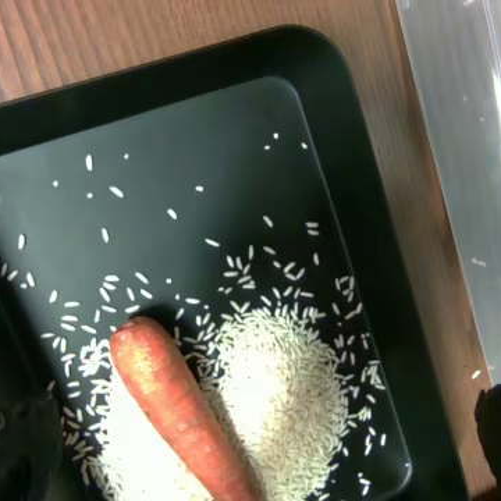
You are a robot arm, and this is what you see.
left or right to line up w/ the shallow black tray near (189,112)? left
How far into the scene is the shallow black tray near (189,112), counting from the camera, in centimetres? Just the number. 21.6
